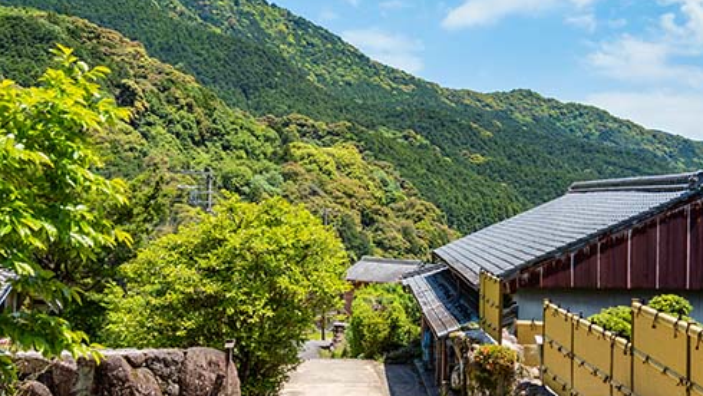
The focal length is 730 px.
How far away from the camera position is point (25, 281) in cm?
548

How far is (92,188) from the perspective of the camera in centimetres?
576

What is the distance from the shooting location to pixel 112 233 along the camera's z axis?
5869 millimetres

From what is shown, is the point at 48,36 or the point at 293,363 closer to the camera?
the point at 293,363

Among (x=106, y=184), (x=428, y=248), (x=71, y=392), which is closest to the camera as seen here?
(x=106, y=184)

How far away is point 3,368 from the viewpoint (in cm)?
539

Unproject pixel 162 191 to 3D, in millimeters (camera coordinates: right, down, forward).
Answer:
(-6594, -226, 25376)

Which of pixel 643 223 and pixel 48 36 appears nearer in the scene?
pixel 643 223

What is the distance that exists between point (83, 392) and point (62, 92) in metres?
6.47

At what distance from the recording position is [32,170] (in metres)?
5.34

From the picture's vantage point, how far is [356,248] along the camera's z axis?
6477cm

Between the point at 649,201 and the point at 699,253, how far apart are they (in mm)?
1800

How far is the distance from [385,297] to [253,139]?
171 feet

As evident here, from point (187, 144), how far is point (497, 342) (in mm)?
60717

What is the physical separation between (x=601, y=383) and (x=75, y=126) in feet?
21.5

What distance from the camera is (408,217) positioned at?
77.2m

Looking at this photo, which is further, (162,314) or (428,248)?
(428,248)

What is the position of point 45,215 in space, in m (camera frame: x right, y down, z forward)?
(-2.20, 0.13, 5.21)

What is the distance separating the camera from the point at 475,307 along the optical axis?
17.6m

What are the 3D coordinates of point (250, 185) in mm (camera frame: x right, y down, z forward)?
(-8472, -1023, 60850)

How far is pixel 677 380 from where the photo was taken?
6787 mm

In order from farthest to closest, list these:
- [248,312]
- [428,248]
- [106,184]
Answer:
[428,248], [248,312], [106,184]

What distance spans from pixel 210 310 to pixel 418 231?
203 ft
